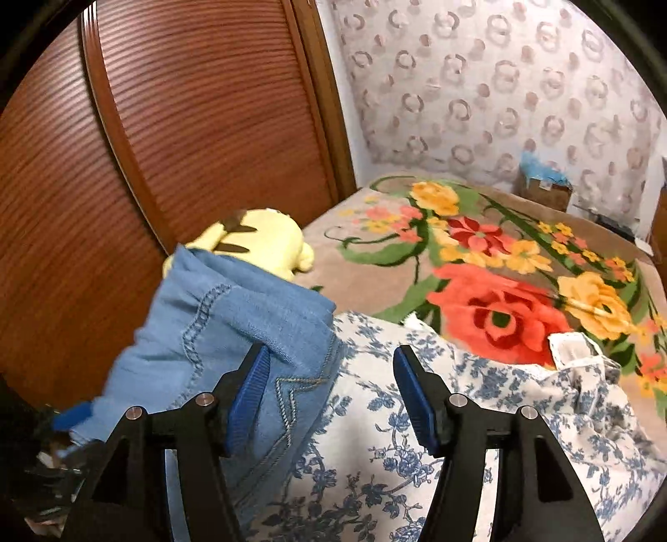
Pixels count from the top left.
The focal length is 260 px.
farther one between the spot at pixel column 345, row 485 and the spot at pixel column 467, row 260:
the spot at pixel column 467, row 260
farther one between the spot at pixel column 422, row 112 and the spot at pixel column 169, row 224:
the spot at pixel column 422, row 112
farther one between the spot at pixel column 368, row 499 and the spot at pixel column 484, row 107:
the spot at pixel column 484, row 107
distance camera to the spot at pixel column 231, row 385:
82 mm
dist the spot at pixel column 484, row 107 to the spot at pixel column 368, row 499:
1722 mm
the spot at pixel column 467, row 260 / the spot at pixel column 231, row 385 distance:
680 mm
